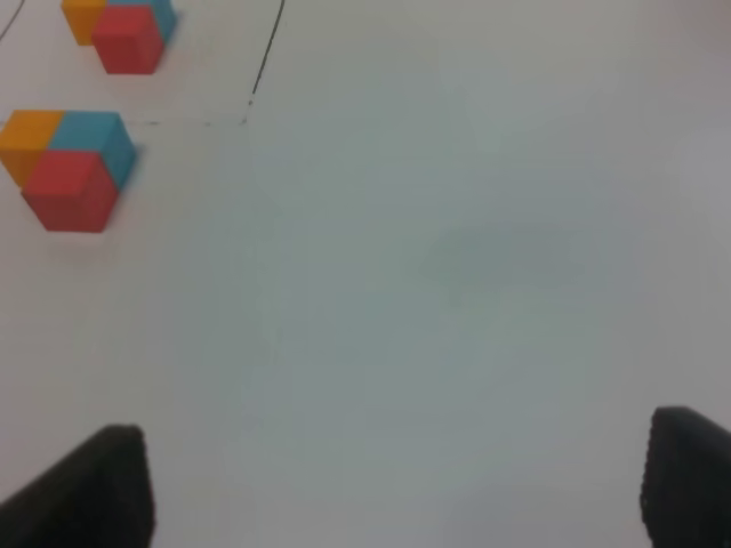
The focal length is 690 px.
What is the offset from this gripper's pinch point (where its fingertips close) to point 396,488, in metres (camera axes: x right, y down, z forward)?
(0.012, 0.077, 0.230)

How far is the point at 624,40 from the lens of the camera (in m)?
0.582

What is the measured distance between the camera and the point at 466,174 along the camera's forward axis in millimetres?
487

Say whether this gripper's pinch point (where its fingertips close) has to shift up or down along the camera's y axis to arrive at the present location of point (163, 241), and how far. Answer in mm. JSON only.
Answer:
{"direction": "up", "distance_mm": 52}

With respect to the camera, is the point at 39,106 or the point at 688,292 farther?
the point at 39,106

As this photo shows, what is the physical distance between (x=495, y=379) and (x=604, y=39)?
34.5cm

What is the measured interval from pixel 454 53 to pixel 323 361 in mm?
309

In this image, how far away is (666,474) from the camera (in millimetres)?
111

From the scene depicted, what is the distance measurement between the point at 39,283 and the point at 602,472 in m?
0.343

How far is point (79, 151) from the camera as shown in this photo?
455 millimetres

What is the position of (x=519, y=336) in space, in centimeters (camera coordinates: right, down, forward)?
(8.8, 3.6, 40.4)

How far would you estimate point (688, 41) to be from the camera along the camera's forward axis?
0.581 metres

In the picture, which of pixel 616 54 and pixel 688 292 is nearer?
pixel 688 292

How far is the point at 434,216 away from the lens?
1.519 feet

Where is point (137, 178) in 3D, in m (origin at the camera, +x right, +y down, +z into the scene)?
(-0.161, -0.067, 0.489)

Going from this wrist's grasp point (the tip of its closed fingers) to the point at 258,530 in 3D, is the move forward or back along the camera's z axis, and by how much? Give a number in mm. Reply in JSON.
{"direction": "forward", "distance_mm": 218}

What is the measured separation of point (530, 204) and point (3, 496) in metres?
0.351

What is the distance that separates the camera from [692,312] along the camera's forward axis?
0.413 m

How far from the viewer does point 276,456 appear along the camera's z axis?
361 mm

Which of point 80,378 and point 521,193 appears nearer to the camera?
point 80,378

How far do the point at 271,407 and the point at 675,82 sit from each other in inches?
15.87

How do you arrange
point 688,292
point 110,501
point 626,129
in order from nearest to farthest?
point 110,501 < point 688,292 < point 626,129

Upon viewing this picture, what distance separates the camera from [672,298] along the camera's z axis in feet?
1.376

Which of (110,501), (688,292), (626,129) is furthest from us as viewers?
(626,129)

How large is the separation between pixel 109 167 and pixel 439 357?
0.833 ft

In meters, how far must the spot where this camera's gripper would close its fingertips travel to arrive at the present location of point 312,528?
0.239

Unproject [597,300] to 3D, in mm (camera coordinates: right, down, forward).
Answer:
(138, 15, 419)
